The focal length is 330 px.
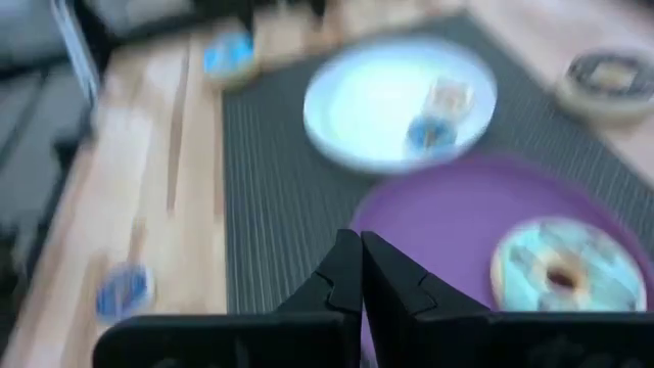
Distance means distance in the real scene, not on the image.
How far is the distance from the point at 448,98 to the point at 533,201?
0.443ft

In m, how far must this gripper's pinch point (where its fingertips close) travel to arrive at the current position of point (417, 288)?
0.04

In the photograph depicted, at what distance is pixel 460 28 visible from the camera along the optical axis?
440 millimetres

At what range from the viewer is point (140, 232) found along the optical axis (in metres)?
0.33

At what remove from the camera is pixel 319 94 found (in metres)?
0.38

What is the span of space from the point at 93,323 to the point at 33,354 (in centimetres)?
5.1

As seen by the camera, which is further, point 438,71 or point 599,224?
point 438,71

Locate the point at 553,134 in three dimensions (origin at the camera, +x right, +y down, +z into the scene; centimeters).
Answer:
(21.2, -4.9, 31.3)

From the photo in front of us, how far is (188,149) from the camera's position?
0.39 m

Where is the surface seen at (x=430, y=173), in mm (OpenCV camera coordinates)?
(87, -11, 288)

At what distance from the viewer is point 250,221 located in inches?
12.46

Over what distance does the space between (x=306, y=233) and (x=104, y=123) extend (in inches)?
14.05

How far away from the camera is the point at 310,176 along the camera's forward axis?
0.34m

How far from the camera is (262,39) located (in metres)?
0.52

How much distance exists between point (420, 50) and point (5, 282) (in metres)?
0.47

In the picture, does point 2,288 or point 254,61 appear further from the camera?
point 254,61

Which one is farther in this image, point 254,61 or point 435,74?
point 254,61

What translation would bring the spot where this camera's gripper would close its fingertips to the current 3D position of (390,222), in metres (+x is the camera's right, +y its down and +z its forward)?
(0.040, 0.011, 0.169)

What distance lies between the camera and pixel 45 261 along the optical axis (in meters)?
0.33

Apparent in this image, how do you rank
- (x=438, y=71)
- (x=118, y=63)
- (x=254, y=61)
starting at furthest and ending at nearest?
(x=118, y=63)
(x=254, y=61)
(x=438, y=71)

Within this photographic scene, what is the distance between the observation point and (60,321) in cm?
28.9

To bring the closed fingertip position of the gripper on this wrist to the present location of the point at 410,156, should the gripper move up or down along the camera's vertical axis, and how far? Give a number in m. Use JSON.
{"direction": "up", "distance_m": 0.046}

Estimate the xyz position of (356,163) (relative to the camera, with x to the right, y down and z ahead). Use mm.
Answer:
(24, -22, 309)

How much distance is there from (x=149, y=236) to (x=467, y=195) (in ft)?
0.99

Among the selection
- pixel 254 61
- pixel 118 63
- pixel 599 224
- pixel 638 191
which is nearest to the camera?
pixel 599 224

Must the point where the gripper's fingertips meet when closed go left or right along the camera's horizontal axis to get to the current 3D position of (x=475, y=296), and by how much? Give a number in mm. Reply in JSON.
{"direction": "right", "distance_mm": 94}

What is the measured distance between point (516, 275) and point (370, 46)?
1.029 ft
